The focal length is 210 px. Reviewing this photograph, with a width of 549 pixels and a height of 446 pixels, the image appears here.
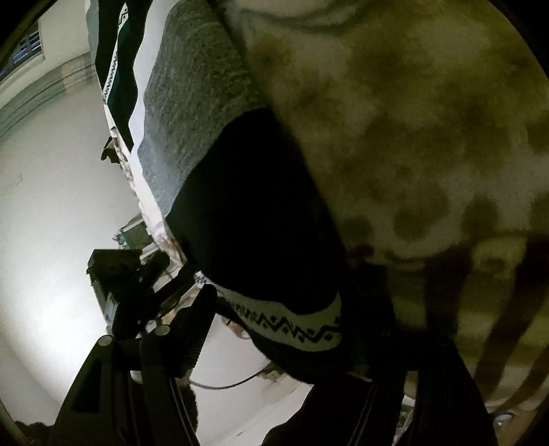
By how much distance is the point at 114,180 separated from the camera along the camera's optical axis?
1463mm

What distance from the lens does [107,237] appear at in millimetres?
1449

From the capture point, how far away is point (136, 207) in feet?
5.226

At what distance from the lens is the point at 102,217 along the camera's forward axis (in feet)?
4.654

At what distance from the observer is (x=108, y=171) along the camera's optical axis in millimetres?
1418

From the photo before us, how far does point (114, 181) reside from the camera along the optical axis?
1463mm

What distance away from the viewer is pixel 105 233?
1.437m

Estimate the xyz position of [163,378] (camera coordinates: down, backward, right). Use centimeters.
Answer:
(5.0, -5.3, -4.0)

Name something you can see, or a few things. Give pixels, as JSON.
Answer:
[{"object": "white floor", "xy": [51, 240]}]
